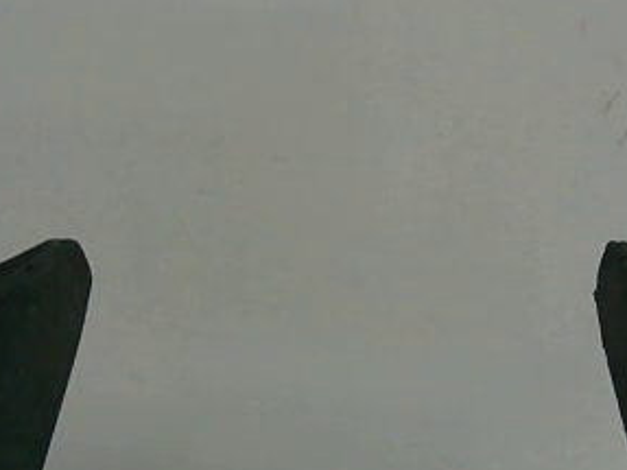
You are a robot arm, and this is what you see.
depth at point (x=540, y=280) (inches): 12.9
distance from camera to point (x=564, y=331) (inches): 12.5
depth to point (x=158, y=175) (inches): 15.0
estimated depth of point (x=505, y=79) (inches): 14.2
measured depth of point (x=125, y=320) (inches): 14.1
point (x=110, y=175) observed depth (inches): 15.2
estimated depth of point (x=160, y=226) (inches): 14.6
